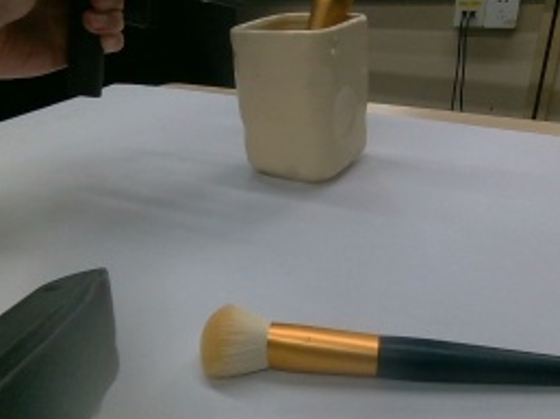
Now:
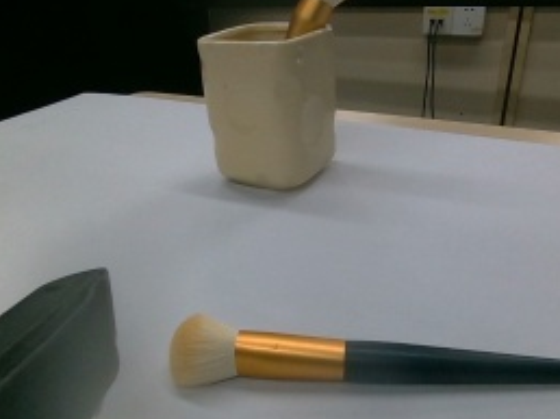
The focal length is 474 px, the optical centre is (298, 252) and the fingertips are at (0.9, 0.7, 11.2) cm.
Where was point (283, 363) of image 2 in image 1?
[314, 356]
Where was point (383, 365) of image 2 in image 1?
[411, 361]
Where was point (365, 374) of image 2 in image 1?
[394, 370]
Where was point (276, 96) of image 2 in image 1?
[308, 87]
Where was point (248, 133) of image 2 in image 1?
[280, 124]
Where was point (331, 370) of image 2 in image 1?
[361, 364]
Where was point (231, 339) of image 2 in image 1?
[263, 331]
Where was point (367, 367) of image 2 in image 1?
[396, 363]
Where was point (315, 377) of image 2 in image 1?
[346, 371]
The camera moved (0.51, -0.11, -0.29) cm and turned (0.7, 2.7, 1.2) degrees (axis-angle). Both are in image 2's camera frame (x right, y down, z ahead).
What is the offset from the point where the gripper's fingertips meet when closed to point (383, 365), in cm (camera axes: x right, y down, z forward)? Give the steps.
Same point in image 1: (411, 361)
Lens distortion: small
Corrected for the turn = (411, 361) rotated by (-0.7, -2.7, -1.2) degrees = (390, 364)
Parallax in x = 390 - 383 = 7 px, too small to triangulate
Depth ≈ 19.4 cm
Right of the camera = (x - centre x) × depth / focal length = (383 - 298) × 19.4 / 474 = 3.5 cm
Down from the camera = (y - centre y) × depth / focal length = (365 - 252) × 19.4 / 474 = 4.6 cm
From the fingertips = (right, down, depth) - fingertips = (3.5, 4.6, 19.4) - (0.9, 0.7, 11.2) = (2.6, 3.9, 8.2) cm
Would closing now pinch that exact spot? no
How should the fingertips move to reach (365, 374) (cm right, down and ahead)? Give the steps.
Same point in image 1: (394, 370)
Lens distortion: small
Corrected for the turn = (394, 370) rotated by (-0.7, -2.7, -1.2) degrees = (374, 373)
Parallax in x = 374 - 365 = 9 px, too small to triangulate
Depth ≈ 19.5 cm
Right of the camera = (x - centre x) × depth / focal length = (365 - 298) × 19.5 / 474 = 2.8 cm
Down from the camera = (y - centre y) × depth / focal length = (374 - 252) × 19.5 / 474 = 5.0 cm
From the fingertips = (right, down, depth) - fingertips = (2.8, 5.0, 19.5) - (0.9, 0.7, 11.2) = (1.9, 4.3, 8.3) cm
Would closing now pinch that exact spot? no
